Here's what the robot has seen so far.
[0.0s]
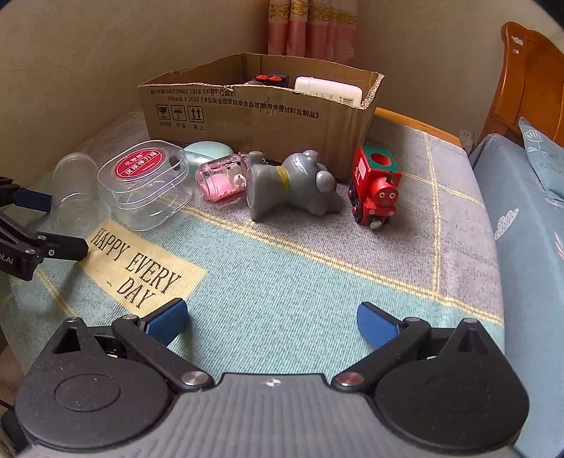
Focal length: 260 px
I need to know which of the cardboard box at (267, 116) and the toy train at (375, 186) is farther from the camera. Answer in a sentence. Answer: In terms of distance to the camera, between the cardboard box at (267, 116) and the toy train at (375, 186) the larger belongs to the cardboard box.
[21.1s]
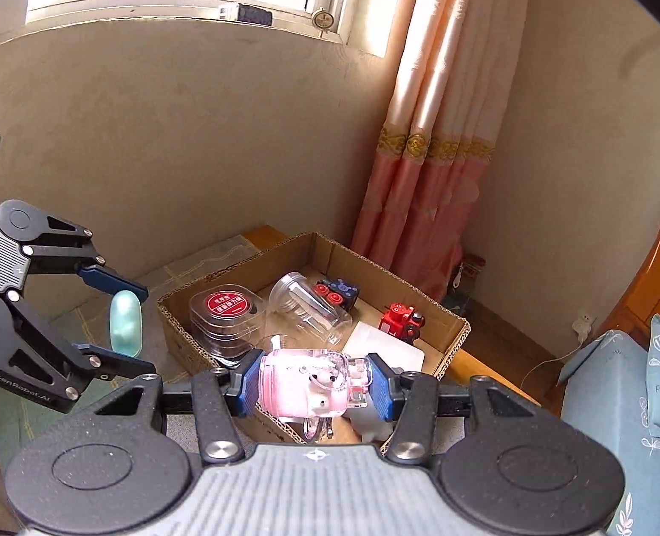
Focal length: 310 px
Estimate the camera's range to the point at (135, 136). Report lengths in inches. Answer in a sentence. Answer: From the viewpoint of this photo, the point at (135, 136) is 12.3 inches away.
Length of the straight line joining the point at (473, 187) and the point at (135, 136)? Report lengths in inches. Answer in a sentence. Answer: The segment joining the point at (473, 187) and the point at (135, 136) has a length of 37.2 inches.
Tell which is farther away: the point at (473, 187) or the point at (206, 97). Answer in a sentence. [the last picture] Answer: Looking at the point at (473, 187) and the point at (206, 97), the one further back is the point at (473, 187).
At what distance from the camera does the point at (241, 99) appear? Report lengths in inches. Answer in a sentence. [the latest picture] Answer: The point at (241, 99) is at a depth of 16.1 inches.
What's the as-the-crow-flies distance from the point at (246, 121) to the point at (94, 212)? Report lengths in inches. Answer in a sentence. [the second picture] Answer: The point at (246, 121) and the point at (94, 212) sit about 10.2 inches from each other.
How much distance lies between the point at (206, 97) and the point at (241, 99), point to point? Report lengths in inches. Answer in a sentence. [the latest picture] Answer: The segment joining the point at (206, 97) and the point at (241, 99) has a length of 2.4 inches.
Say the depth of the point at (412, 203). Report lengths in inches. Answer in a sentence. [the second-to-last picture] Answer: Looking through the camera, the point at (412, 203) is about 8.9 inches away.
